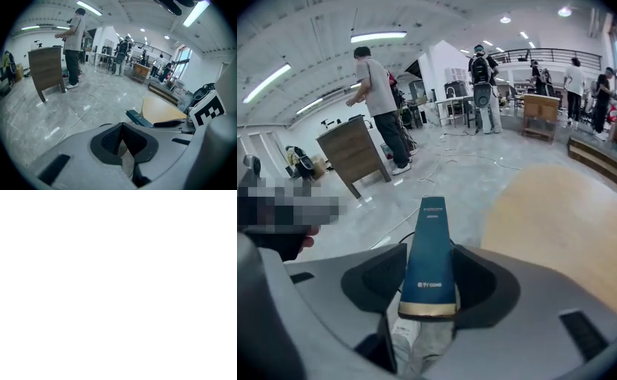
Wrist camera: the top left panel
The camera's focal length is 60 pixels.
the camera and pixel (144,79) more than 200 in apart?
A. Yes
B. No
B

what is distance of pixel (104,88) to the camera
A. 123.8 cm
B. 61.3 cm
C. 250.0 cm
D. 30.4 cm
A

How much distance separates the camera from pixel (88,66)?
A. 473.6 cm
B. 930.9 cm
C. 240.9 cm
C

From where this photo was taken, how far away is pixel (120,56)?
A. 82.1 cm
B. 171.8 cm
B

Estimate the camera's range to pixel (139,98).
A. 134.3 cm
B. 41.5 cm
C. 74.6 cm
A

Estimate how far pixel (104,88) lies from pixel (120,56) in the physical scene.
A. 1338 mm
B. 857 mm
A

